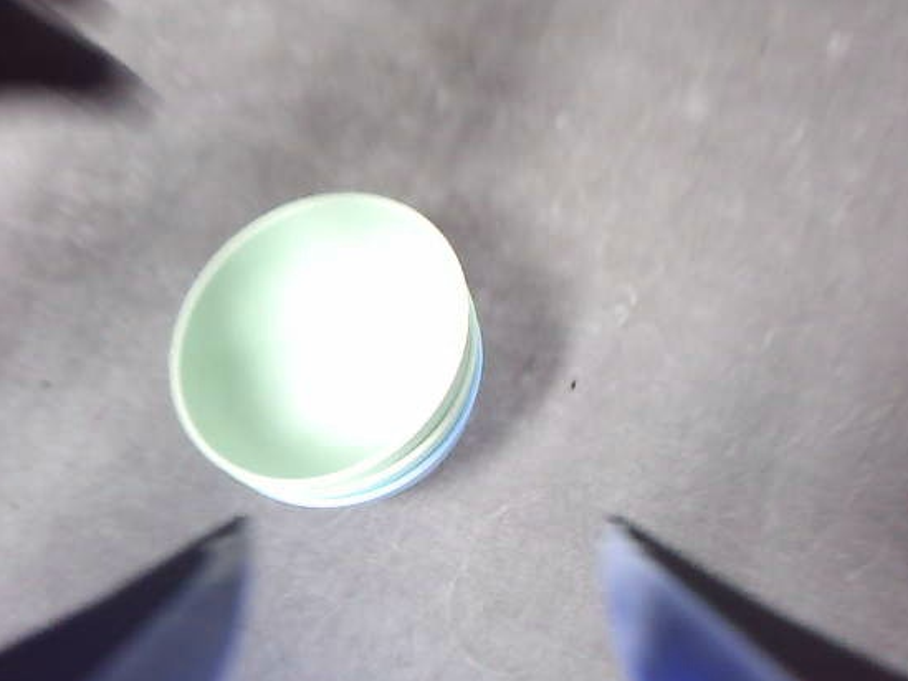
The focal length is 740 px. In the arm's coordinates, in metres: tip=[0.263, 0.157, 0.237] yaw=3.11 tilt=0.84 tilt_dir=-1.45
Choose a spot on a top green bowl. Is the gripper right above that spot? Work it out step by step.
Top green bowl: pixel (321, 342)
Going straight down, the gripper lands at: (503, 667)
Offset right in the picture ~ -0.087 m
Offset up in the picture ~ 0.155 m
Picture right, in the arm's axes = (cos(yaw), sin(yaw)) = (cos(3.11), sin(3.11)) = (-1.000, 0.032)
Picture up, in the arm's axes = (-sin(yaw), cos(yaw)) = (-0.032, -1.000)
Move = offset right * picture right + offset up * picture up = -0.087 * (-1.000, 0.032) + 0.155 * (-0.032, -1.000) = (0.082, -0.158) m
Target = tip + move = (0.263, 0.157) + (0.082, -0.158) = (0.345, -0.001) m
Distance to move = sqrt(0.082**2 + (-0.158)**2) = 0.178 m
Lined up (within 0.02 m)? 0.178 >= 0.02, so no
